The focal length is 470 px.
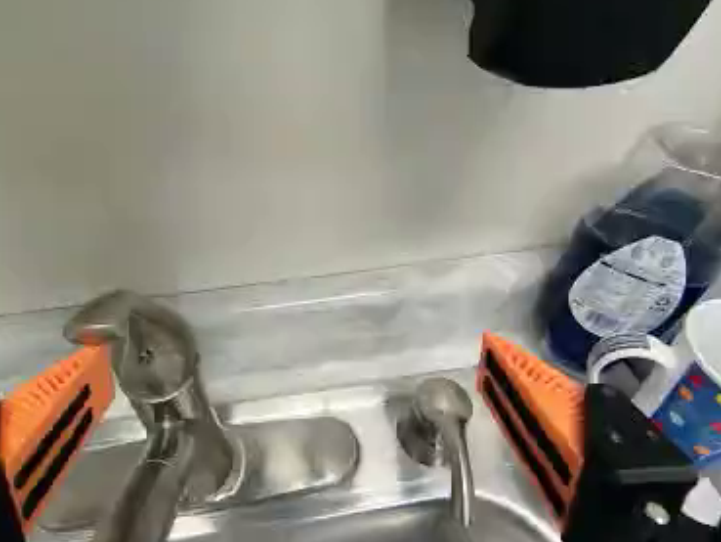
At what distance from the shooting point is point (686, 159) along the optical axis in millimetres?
314

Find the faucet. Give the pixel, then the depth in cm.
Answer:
(161,376), 24.6 cm

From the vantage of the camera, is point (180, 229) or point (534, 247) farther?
point (534, 247)

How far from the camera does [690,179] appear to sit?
31.1cm

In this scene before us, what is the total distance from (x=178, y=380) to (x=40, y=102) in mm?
174

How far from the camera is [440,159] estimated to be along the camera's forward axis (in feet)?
1.108

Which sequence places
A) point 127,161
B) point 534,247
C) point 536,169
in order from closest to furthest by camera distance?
point 127,161 < point 536,169 < point 534,247

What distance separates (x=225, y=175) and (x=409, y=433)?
0.263 metres

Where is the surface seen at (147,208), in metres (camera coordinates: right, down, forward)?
(-0.147, -0.043, 0.302)

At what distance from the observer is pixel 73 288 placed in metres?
0.338

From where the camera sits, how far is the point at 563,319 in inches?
16.82

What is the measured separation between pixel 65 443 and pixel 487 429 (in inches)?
14.34

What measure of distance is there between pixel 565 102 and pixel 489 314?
201 millimetres

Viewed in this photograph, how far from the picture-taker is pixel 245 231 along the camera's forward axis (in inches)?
13.50

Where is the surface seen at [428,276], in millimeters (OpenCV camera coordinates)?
(57, 4, 420)

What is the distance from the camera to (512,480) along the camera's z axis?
1.341 ft

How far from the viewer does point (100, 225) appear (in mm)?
303

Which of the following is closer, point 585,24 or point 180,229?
point 585,24
